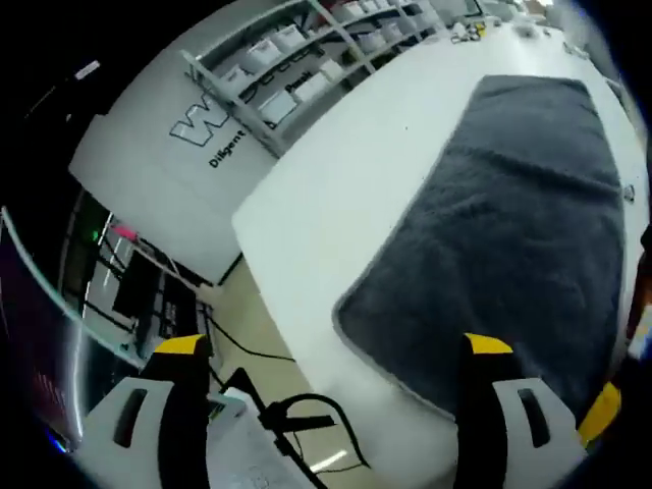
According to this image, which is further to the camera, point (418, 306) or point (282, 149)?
point (282, 149)

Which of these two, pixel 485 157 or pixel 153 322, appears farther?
pixel 153 322

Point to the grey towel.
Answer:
(520,234)

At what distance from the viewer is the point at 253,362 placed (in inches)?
55.60

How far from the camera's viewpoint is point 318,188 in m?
0.508

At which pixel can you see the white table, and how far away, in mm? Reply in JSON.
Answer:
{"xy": [336, 214], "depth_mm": 407}

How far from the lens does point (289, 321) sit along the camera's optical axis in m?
0.327

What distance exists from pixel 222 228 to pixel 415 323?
8.506ft

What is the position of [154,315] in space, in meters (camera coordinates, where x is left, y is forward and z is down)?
(1.475, 1.292, 0.599)

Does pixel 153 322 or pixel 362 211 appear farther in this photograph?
pixel 153 322

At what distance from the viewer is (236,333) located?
1.718 m

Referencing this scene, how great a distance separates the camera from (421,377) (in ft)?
0.562

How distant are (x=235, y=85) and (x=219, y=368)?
2.636 metres

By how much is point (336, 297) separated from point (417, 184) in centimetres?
21.6

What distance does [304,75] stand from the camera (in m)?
2.141

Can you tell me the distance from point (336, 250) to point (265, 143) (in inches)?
93.16

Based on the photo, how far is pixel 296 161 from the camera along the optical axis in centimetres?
73.1

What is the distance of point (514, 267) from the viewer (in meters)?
0.163

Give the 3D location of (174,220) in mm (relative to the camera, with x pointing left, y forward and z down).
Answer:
(1806, 2033, -272)
